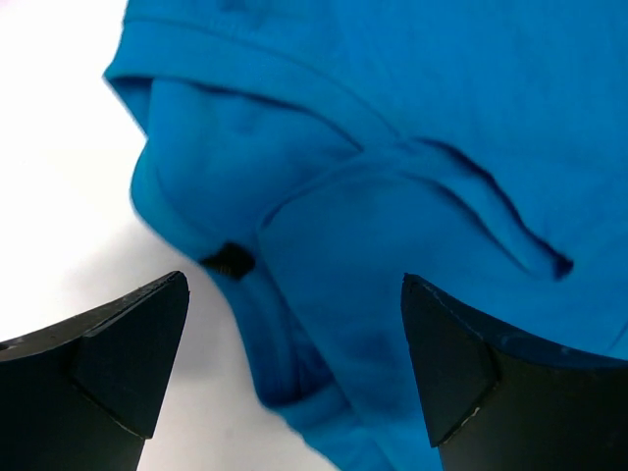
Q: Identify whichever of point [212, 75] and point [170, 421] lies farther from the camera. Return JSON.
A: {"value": "point [170, 421]"}
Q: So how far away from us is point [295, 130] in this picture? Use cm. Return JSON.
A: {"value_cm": 15.5}
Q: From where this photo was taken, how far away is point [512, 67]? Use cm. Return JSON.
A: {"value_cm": 15.3}
